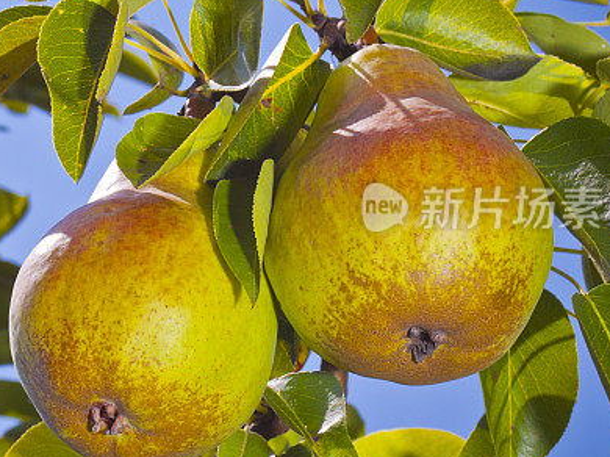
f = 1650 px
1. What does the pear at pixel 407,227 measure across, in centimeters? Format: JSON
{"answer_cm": 7.1}
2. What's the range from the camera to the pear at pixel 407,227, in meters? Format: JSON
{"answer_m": 0.408}
